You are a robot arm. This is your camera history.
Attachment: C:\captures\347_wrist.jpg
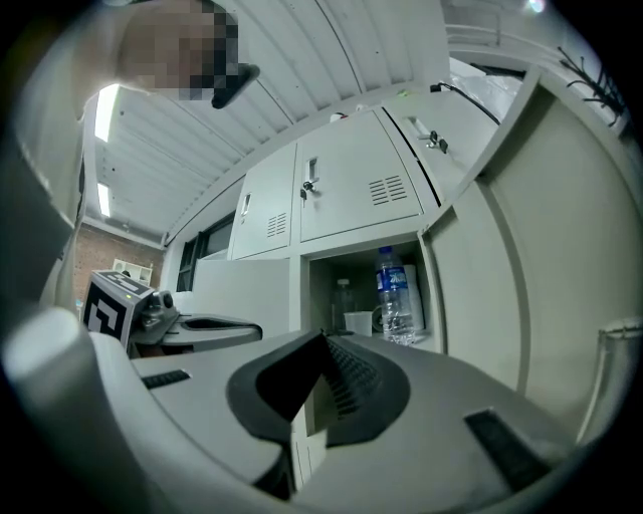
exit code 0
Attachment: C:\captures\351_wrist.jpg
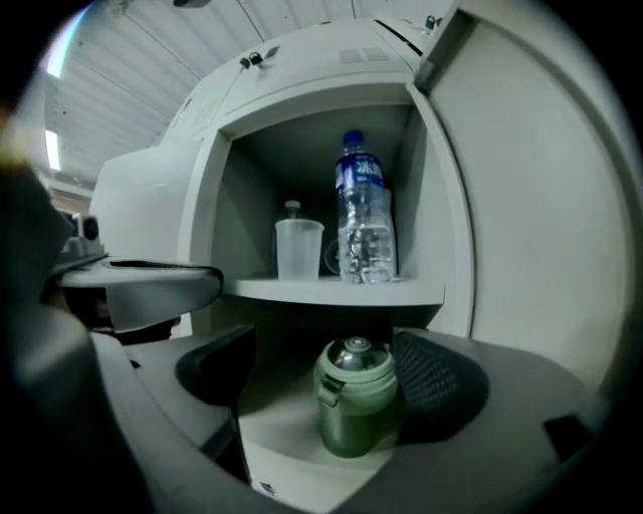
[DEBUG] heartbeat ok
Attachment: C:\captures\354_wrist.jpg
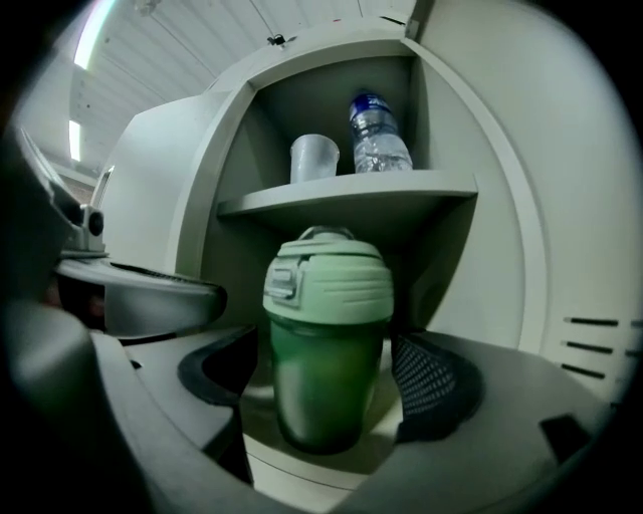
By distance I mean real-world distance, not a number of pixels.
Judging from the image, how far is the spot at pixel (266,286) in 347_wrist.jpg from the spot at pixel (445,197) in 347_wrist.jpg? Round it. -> Around 40 centimeters
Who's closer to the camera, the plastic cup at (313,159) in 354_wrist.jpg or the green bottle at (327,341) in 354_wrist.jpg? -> The green bottle
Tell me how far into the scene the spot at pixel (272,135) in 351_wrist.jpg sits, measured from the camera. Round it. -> Around 21 centimeters
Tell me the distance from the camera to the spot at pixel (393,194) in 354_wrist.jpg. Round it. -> Around 12 centimeters
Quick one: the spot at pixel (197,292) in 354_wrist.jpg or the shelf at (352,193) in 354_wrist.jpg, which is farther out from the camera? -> The shelf at (352,193) in 354_wrist.jpg
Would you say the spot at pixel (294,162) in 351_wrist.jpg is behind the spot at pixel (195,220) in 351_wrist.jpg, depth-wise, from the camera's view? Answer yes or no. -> Yes
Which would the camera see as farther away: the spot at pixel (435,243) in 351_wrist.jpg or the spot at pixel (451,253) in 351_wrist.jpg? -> The spot at pixel (435,243) in 351_wrist.jpg
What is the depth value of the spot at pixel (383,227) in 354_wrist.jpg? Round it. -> Around 23 centimeters
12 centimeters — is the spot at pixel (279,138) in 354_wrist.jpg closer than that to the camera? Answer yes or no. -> No
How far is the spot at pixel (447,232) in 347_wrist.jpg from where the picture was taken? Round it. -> Around 17 centimeters
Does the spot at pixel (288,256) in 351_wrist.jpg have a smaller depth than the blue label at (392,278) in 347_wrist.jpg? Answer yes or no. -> Yes
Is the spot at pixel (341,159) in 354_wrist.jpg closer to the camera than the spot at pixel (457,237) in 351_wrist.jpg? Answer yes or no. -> No
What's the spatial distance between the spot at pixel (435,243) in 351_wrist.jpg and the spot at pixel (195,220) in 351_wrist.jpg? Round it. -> Around 27 centimeters
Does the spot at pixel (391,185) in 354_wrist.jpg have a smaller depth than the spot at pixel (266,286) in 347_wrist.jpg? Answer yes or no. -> Yes
